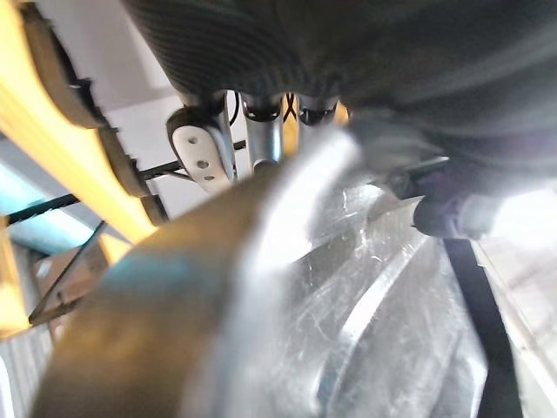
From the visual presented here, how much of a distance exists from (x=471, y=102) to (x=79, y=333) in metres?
0.104

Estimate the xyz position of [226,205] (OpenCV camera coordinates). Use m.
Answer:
(-0.018, -0.004, 0.079)

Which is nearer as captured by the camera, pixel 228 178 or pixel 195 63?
pixel 195 63

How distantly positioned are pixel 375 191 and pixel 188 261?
100 mm

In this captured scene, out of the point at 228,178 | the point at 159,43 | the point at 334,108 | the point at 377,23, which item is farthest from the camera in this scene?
the point at 228,178

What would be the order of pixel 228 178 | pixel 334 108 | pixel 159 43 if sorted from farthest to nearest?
pixel 228 178
pixel 334 108
pixel 159 43

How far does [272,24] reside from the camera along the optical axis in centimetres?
5.5

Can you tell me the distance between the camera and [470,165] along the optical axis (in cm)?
7.6

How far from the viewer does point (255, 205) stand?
0.076 m

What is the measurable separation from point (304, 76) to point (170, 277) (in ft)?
0.201

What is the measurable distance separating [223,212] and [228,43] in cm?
4.2

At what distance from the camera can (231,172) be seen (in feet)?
0.385

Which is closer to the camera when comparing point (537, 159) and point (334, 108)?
point (537, 159)

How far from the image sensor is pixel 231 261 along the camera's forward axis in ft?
0.201

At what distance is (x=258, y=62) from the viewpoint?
0.217 feet

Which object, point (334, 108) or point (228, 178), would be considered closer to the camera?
point (334, 108)

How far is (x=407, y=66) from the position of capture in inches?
2.08

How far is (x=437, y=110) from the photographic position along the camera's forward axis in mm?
60

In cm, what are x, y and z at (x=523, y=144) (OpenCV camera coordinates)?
(5.4, -1.7, 6.0)

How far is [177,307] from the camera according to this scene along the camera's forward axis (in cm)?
6.2

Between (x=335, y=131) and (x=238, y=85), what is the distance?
0.031 m

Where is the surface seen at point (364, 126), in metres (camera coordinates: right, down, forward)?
(0.022, -0.026, 0.074)
